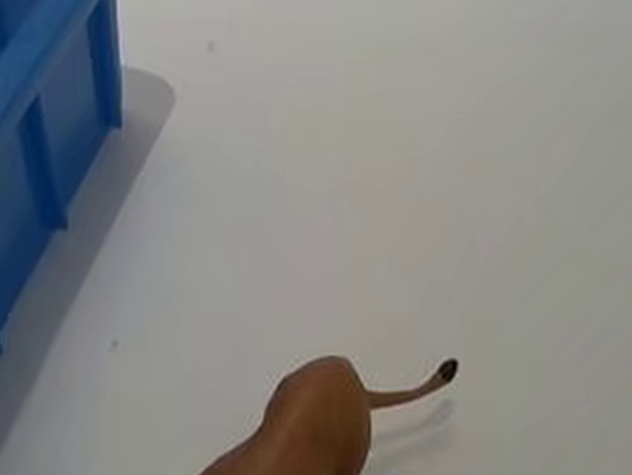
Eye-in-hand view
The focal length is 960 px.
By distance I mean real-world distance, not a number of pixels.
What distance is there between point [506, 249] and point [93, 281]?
It comes to 12.0cm.
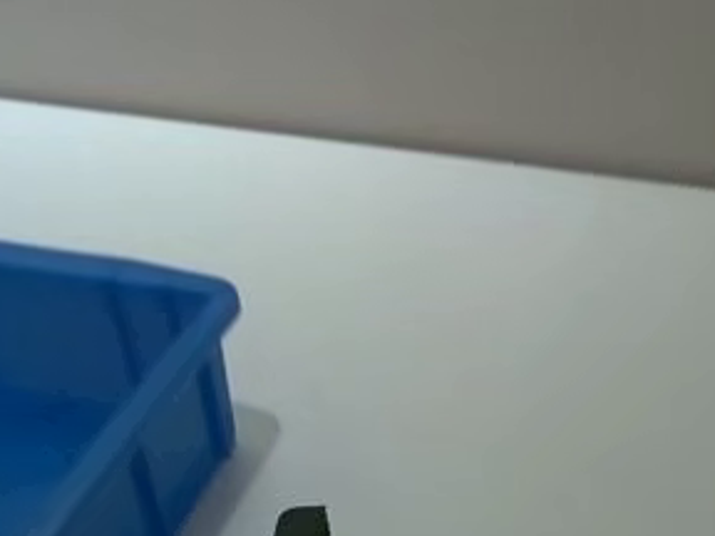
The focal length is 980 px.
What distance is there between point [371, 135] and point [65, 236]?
It comes to 18.8cm.
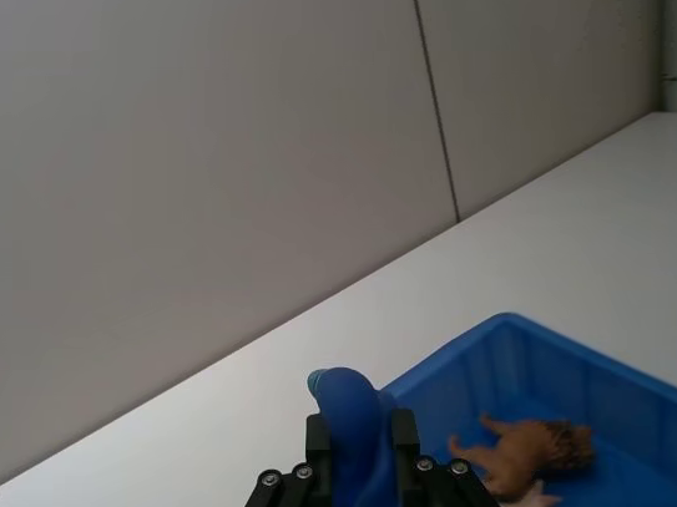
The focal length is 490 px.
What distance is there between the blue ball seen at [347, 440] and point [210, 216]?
It comes to 36.5cm.
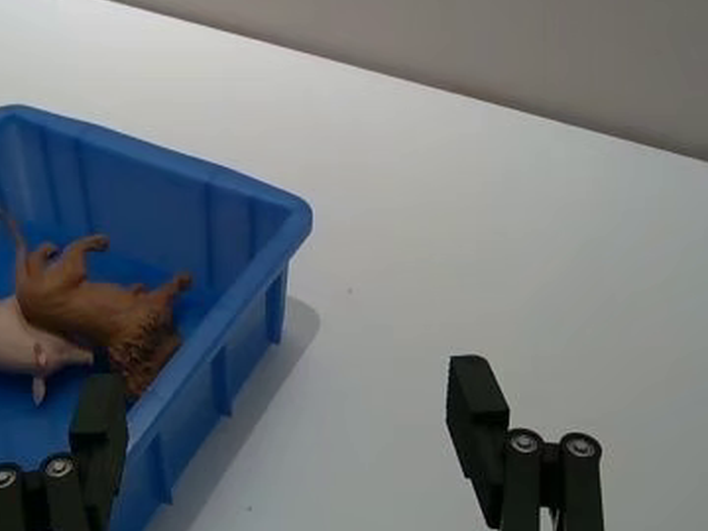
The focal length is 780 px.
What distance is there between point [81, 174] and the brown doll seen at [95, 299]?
It comes to 8.0cm.
